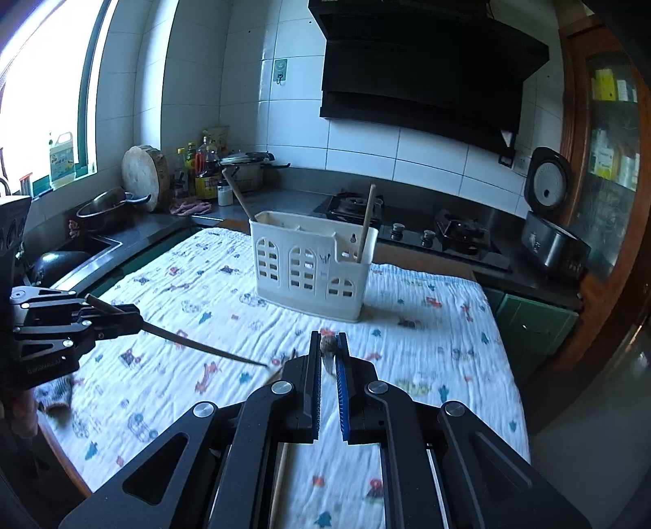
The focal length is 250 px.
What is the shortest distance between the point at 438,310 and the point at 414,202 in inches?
30.73

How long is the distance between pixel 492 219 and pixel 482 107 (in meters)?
0.54

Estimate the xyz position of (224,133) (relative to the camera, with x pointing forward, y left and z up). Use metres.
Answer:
(1.142, 0.552, 0.794)

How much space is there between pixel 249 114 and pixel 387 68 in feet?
2.45

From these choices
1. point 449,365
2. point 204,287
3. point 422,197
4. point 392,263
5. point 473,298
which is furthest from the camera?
point 422,197

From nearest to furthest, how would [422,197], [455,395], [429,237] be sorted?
[455,395] < [429,237] < [422,197]

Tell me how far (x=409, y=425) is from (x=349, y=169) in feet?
3.95

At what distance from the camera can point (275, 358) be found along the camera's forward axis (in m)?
0.33

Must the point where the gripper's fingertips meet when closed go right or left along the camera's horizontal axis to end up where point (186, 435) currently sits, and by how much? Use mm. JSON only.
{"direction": "left", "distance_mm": 39}

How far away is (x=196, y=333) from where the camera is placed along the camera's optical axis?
0.34 m

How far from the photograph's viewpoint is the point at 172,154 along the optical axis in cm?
88.3

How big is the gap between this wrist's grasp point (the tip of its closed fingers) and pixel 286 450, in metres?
0.17

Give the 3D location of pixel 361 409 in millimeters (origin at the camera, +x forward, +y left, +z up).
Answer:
(71, -12, -42)

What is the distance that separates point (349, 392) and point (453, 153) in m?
1.20

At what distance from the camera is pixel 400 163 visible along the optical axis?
103.7 centimetres

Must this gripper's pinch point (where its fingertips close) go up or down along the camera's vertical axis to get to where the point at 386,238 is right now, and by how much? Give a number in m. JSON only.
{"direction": "up", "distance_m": 0.159}

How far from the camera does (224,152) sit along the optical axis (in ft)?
3.89

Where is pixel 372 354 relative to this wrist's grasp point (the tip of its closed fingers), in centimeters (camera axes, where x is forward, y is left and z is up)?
(21.5, -6.8, -7.4)

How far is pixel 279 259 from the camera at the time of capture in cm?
38.1

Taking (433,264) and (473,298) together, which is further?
(433,264)

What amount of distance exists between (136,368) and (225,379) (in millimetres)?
141

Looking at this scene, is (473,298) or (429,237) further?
(429,237)

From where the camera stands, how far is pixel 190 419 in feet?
0.19

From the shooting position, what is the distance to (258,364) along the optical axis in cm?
31.2

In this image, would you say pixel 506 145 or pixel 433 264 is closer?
pixel 433 264

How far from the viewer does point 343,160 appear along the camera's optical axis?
110.7 cm

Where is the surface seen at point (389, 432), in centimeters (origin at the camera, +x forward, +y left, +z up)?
(5.7, -1.7, -4.2)
